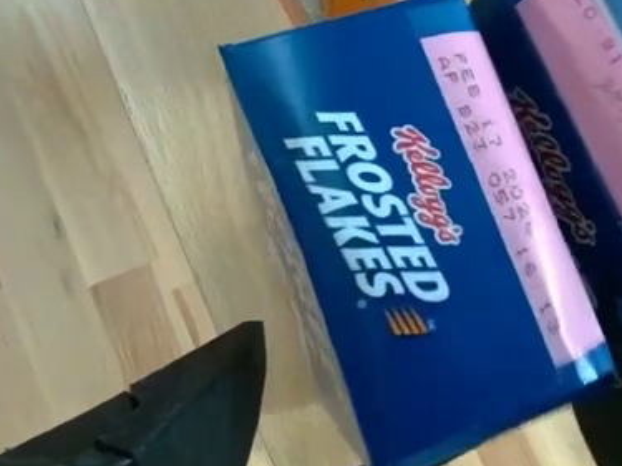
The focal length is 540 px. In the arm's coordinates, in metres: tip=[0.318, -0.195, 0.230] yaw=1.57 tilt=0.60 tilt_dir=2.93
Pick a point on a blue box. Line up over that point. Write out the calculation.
Blue box: at (455, 337)
Spot straight below the gripper: (421, 340)
Gap right in the picture ≈ -0.004 m
Gap up in the picture ≈ -0.002 m
Picture right, in the arm's axes = (cos(yaw), sin(yaw)) = (cos(1.57), sin(1.57)) = (0.001, 1.000)
Picture up, in the arm's axes = (-sin(yaw), cos(yaw)) = (-1.000, 0.001)
Move = gap right · picture right + gap up · picture up = -0.004 · (0.001, 1.000) + (-0.002) · (-1.000, 0.001) = (0.002, -0.004) m
Goal = tip + move = (0.318, -0.195) + (0.002, -0.004) = (0.320, -0.199) m
Length of the move = √(0.002² + (-0.004)²) = 0.004 m
Lined up before moving (within 0.02 m)? 0.004 < 0.02, so yes
